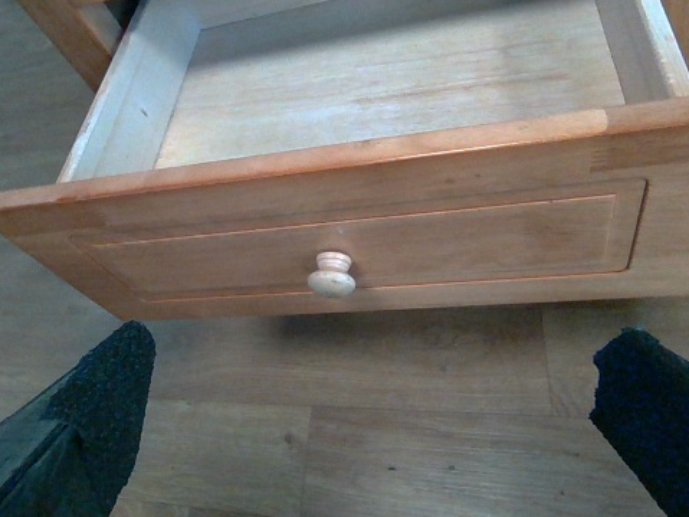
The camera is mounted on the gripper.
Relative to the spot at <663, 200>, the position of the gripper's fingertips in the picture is lower.
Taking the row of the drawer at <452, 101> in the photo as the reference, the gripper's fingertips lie below it.
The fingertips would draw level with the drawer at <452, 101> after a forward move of 12 inches.
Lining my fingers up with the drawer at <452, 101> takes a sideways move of 3 inches right.
